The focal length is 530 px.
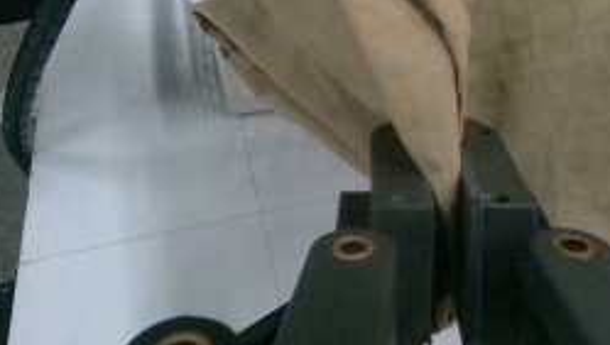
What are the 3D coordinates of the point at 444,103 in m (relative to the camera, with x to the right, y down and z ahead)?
(0.024, -0.012, 0.089)

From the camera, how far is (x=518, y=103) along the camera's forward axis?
4.58 inches

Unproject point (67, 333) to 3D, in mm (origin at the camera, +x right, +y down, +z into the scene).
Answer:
(-95, 65, 238)

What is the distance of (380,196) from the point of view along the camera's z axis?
8.2 cm

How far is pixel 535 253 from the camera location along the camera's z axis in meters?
0.067

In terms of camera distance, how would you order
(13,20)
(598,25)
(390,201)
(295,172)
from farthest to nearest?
1. (13,20)
2. (295,172)
3. (598,25)
4. (390,201)

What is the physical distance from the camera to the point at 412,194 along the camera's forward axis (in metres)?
0.082

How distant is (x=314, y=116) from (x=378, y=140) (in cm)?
4.2

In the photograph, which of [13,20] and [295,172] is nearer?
[295,172]

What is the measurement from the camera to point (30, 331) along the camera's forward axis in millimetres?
239

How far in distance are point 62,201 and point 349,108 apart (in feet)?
0.648

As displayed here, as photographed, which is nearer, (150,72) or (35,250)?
(35,250)

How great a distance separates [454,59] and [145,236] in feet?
0.675

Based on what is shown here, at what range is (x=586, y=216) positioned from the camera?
125 millimetres

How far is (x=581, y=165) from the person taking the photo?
4.69 inches

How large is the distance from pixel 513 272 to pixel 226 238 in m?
0.199

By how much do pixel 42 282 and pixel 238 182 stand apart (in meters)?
0.094

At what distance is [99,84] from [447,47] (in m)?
0.278

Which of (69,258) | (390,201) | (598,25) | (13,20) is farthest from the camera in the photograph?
(13,20)

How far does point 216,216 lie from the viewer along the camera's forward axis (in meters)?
0.270

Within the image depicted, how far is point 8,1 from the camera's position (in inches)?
45.35

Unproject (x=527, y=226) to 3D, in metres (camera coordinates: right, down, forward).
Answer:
(0.032, 0.008, 0.074)

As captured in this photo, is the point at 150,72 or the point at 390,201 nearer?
the point at 390,201
